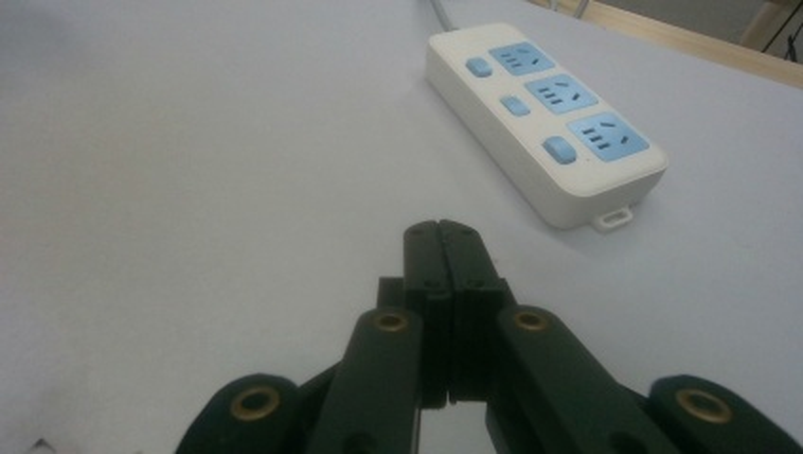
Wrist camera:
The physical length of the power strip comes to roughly 16.7 centimeters.
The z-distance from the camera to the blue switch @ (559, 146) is 21.7 centimeters.
